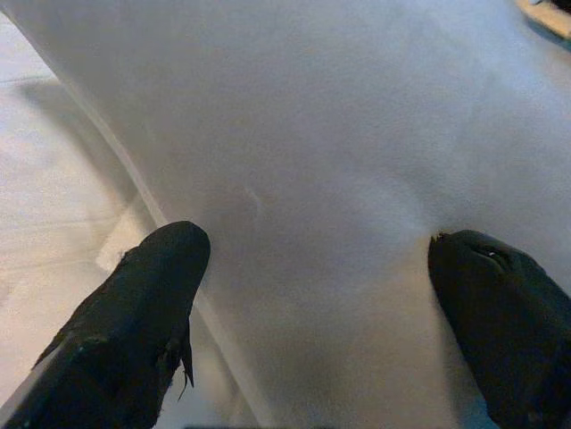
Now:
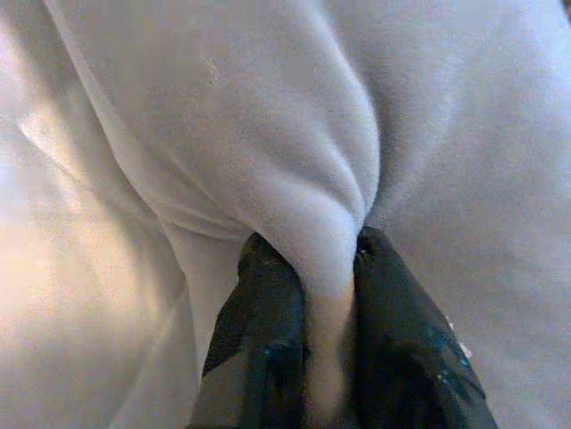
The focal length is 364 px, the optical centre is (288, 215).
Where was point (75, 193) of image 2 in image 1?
hidden
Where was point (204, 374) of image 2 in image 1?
on the gripper
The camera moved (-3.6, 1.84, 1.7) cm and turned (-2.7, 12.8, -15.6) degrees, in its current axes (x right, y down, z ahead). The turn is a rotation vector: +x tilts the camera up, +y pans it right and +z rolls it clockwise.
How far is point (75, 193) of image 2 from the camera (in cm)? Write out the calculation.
In image 1: hidden, so can't triangulate
Depth by eye ≈ 15.4 cm
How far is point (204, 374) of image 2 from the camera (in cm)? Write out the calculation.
In image 1: it moves with the camera, so can't triangulate
Depth by eye ≈ 5.8 cm
